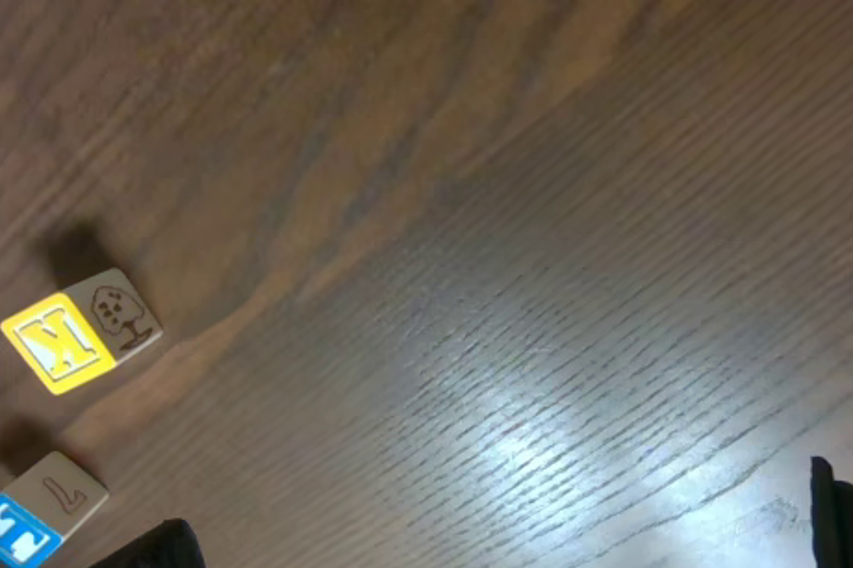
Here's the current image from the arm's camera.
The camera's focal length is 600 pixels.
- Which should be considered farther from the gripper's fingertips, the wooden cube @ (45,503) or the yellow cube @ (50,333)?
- The wooden cube.
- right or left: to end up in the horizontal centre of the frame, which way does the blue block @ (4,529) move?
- Right.
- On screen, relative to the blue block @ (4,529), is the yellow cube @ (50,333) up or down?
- Up.
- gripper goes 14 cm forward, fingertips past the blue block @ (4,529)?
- Yes.
